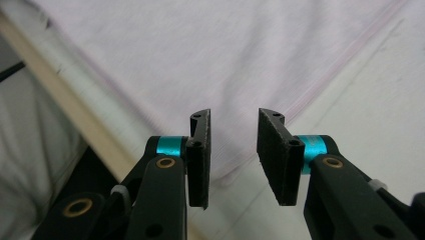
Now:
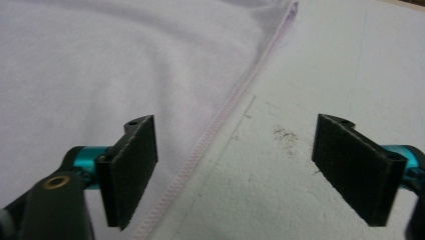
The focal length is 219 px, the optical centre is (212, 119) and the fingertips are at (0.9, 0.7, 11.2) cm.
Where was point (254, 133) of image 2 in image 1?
[402, 47]
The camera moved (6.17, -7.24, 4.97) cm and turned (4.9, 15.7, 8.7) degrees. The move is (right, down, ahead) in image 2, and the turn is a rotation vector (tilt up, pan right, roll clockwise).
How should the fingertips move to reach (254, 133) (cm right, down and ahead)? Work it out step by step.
Match in image 1: (402, 47)
Lens distortion: small
Corrected for the turn = (402, 47) rotated by (-4.9, -15.7, -8.7) degrees = (304, 58)
Shift in y = 58 - 133 = -75 px
Pixels from centre = 58 - 119 = -61 px
Depth = (focal length * move down - pixels from centre * move ahead) / shift = (219 * (-7.24) - (-61) * 4.97) / (-75) = (-1585.56 - (-303.17)) / (-75) = -1282.39 / (-75) = 17.1 cm
Right of the camera = (x - centre x) * depth / focal length = (254 - 212) * 17.1 / 219 = 3.3 cm
Down from the camera = (y - centre y) * depth / focal length = (133 - 119) * 17.1 / 219 = 1.1 cm
Offset = (right, down, depth) - fingertips = (3.3, 1.1, 17.1) - (0.9, 0.7, 11.2) = (2.4, 0.4, 5.9) cm
Between the fingers? no
